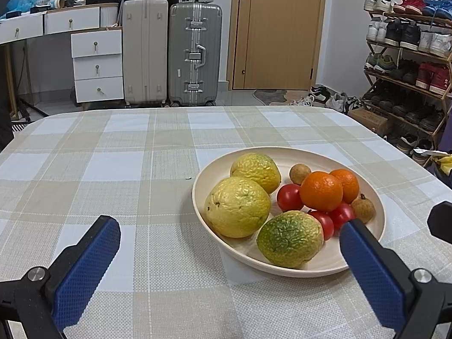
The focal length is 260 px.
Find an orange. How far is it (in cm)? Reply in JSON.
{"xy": [320, 189], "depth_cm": 26.2}
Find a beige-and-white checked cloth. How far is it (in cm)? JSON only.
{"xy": [182, 332], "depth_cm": 16.5}
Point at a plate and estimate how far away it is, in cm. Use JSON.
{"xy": [327, 262], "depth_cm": 23.2}
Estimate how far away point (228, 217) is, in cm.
23.5
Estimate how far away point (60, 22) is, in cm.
153.7
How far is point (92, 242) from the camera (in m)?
0.083
